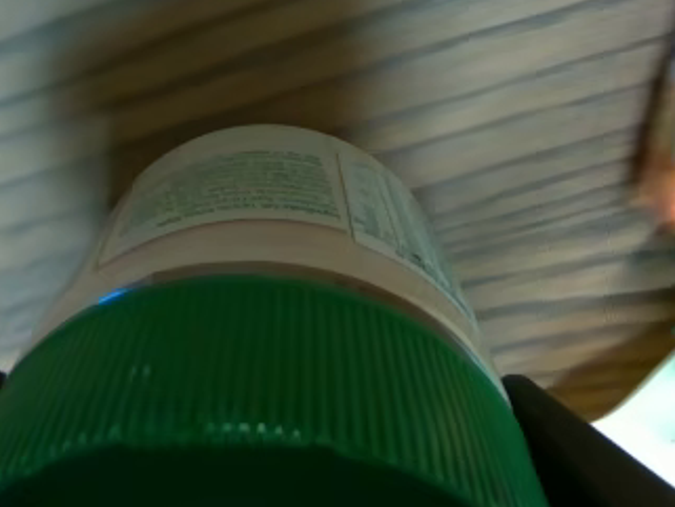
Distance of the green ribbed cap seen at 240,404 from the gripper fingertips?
Distance is 0.038 m.

